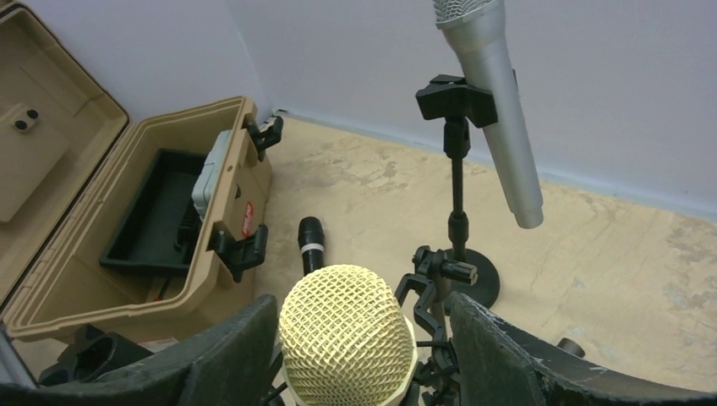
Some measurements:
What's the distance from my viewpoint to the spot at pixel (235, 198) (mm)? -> 559 millimetres
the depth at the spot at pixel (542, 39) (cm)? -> 52.4 centimetres
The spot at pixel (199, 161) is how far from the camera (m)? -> 0.714 metres
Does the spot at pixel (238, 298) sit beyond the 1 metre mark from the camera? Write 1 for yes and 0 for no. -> 0
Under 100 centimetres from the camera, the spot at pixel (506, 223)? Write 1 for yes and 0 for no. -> 1
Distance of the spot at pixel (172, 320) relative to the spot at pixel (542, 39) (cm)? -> 63.6 centimetres
